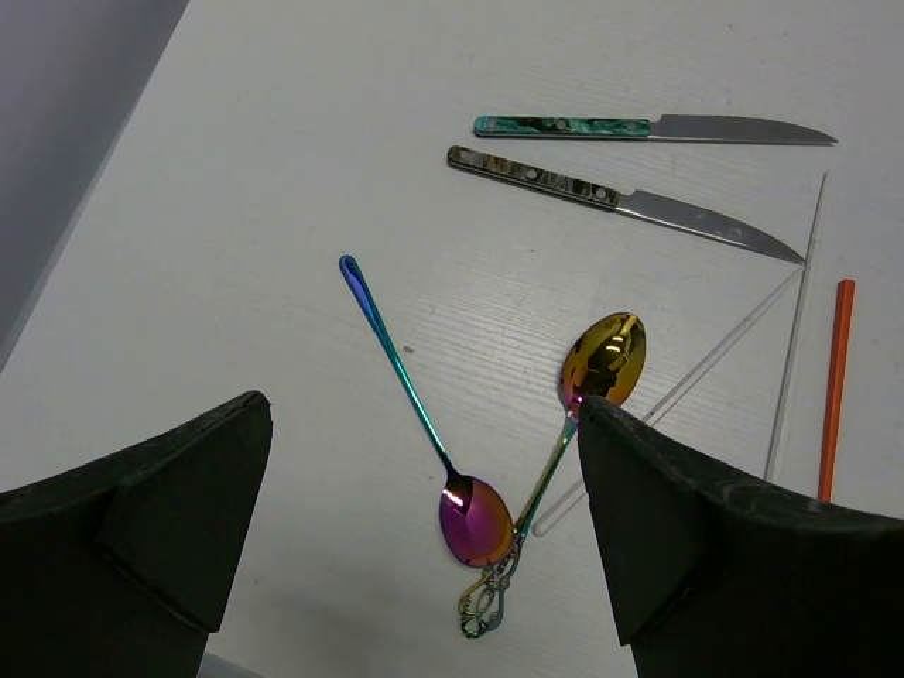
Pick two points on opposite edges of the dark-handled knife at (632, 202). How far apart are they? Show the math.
Actual size ≈ 22.7 cm
Opposite edges: (447, 151), (790, 247)
Size in pixels = √((790 − 447)² + (247 − 151)²) = 356 px
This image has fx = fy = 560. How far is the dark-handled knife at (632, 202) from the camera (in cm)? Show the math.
Depth = focal length × actual size ÷ size in pixels = 560 × 22.7 ÷ 356 = 35.7 cm
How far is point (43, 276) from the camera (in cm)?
39.0
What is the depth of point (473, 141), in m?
0.37
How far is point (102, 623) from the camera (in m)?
0.08
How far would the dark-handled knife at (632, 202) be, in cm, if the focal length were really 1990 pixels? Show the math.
Depth = focal length × actual size ÷ size in pixels = 1990 × 22.7 ÷ 356 = 126.9 cm
